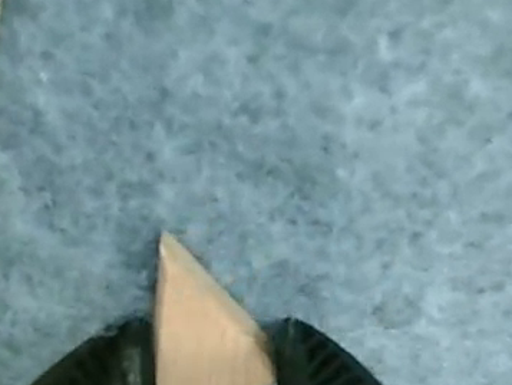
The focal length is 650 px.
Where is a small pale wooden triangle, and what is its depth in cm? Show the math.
Position in the image: (214, 365)
Edge pixels: (156, 345), (267, 353)
Size in the image = sqrt((267 - 156)^2 + (353 - 345)^2) = 111 px
True size ≈ 1.9 cm
Depth = focal length * true size / size in the image = 650 * 1.9 / 111 = 11.1 cm
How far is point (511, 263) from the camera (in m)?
0.11
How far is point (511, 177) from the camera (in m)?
0.10
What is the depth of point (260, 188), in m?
0.11
